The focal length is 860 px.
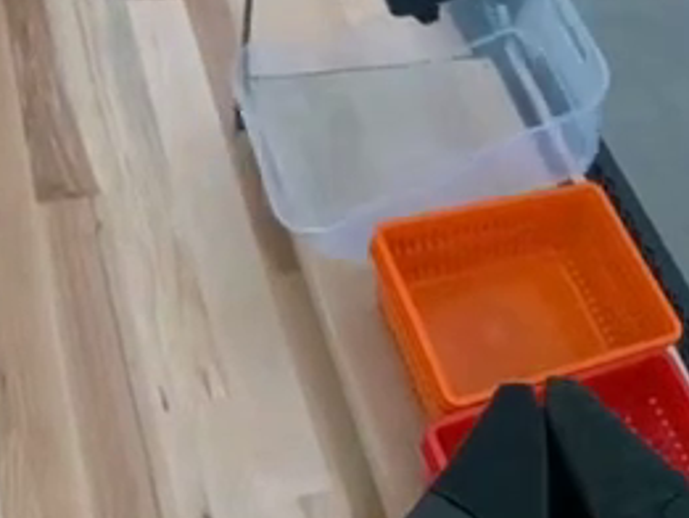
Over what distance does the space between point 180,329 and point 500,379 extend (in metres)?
0.204

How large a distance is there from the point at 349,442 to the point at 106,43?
0.365 metres

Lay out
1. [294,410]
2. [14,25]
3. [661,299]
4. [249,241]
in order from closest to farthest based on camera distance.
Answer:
[661,299]
[294,410]
[249,241]
[14,25]

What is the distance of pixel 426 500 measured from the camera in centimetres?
7.2

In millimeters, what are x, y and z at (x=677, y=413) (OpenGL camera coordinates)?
(188, -87, -465)

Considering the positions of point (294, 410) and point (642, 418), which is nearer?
point (642, 418)

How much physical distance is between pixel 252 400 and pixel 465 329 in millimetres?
139

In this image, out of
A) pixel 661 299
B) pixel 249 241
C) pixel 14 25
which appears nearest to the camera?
pixel 661 299

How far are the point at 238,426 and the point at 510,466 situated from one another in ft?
1.526

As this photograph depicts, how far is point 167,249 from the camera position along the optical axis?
0.591m

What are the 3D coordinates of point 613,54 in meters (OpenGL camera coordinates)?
(0.679, 0.514, -2.101)

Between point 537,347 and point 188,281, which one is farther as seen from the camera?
point 188,281

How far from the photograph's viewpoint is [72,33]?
683 millimetres

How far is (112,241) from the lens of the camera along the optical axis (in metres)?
0.588

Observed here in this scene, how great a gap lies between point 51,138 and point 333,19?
10.07 inches

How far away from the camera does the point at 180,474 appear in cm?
50.8

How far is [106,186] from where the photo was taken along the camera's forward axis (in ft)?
2.005

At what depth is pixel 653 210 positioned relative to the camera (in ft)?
6.003

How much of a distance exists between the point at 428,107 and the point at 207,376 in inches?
10.04

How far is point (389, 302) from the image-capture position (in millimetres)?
492

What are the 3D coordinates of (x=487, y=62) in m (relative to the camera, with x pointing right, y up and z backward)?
(0.113, 0.154, -0.668)

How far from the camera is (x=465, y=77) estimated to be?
2.178 feet

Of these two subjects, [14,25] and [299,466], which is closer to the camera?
[299,466]
